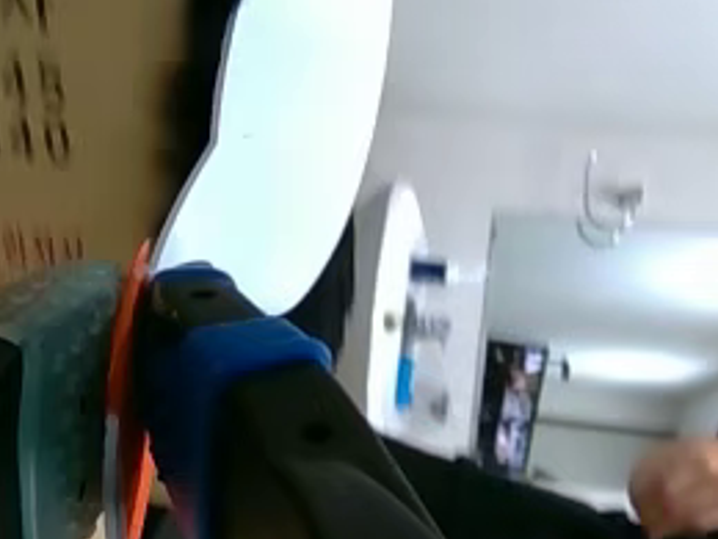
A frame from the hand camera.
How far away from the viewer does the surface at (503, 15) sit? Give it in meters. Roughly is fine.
2.05 m.
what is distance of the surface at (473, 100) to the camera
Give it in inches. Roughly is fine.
96 in.
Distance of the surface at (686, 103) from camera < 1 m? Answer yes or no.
No.
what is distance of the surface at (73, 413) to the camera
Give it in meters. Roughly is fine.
0.11 m.
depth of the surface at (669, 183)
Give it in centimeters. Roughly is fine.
251 cm.
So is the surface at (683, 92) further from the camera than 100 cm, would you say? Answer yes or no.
Yes.
